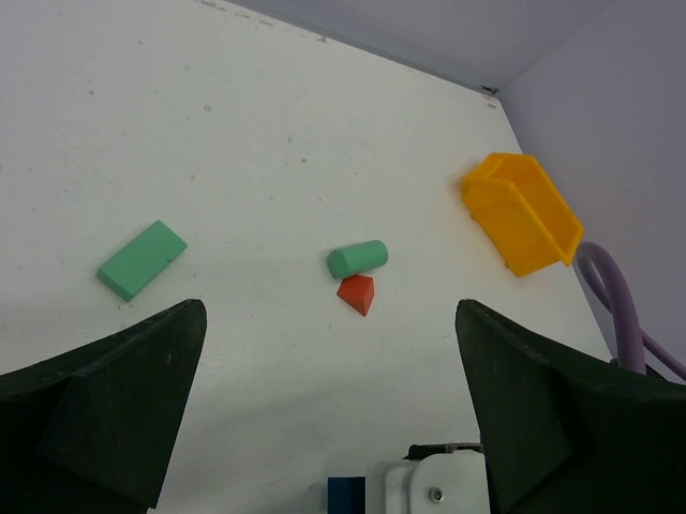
**Question:** Give the coordinates of the red wedge relative to where the fingertips meet when the gripper is closed, in centimeters, camera axes x right, y up, z backward.
**Answer:** (1.7, -0.8, -26.3)

**Question:** Describe the mint green cylinder's position with the gripper's fingertips as the reference point: three values x, y, z in centimeters, camera axes x right, y up, z backward.
**Answer:** (1.7, 2.6, -26.0)

